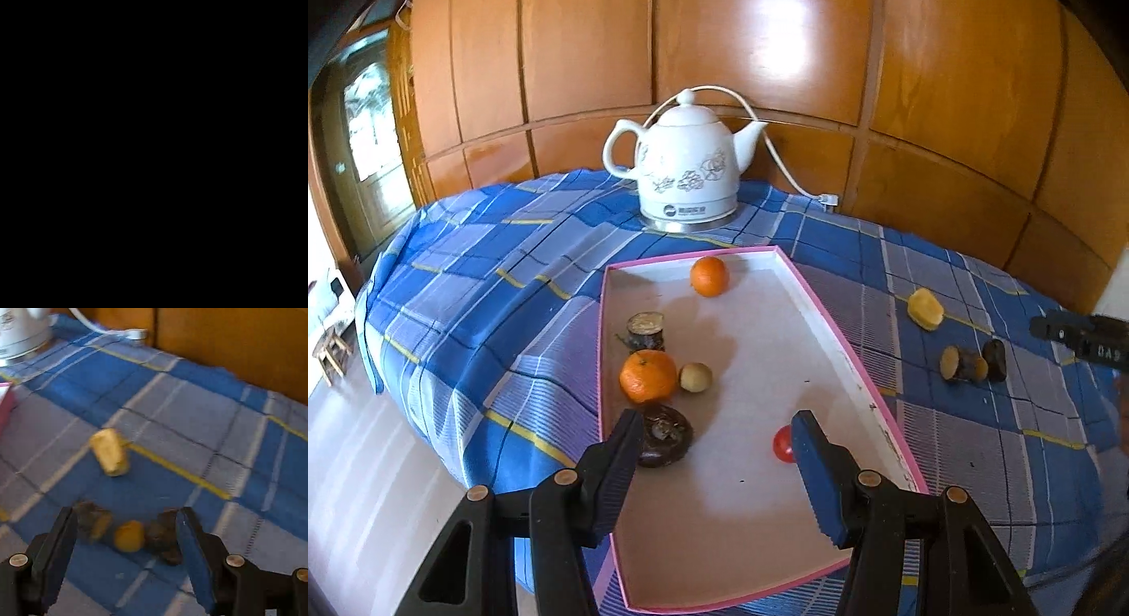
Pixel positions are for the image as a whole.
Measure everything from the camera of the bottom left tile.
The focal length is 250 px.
Do you think the white kettle at (9, 320) or the small yellow fruit at (129, 536) is closer to the camera?
Answer: That's the small yellow fruit.
Actual length of the yellow chunk at (110, 452), please. Roughly is fine.
Answer: I'd guess 5 cm.
To grasp the small yellow fruit at (129, 536), what opening width is needed? Roughly is fine.
Answer: 3 cm or so.
What distance is there between the small yellow fruit at (129, 536) and the yellow chunk at (110, 452)? Roughly is fine.
Answer: Just about 9 cm.
What's the depth to the yellow chunk at (110, 452)? Roughly is fine.
Answer: About 25 cm.
